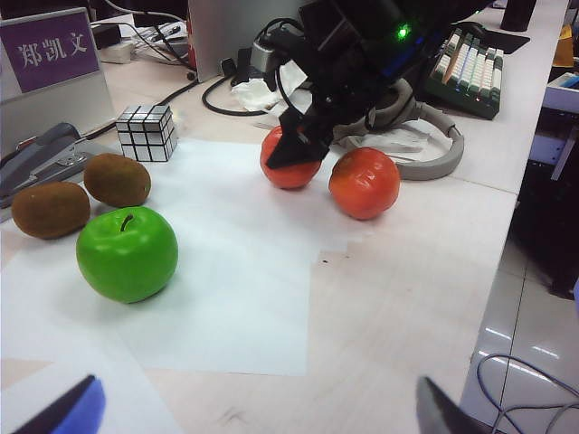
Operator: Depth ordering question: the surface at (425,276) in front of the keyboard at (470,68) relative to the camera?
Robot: yes
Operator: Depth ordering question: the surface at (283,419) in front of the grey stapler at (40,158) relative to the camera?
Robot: yes
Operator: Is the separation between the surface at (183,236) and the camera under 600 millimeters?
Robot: yes
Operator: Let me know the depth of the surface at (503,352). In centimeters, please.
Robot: 120.1 centimeters
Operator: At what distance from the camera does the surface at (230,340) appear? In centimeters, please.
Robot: 33.6 centimeters
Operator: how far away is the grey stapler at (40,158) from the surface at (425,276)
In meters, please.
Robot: 0.459 meters
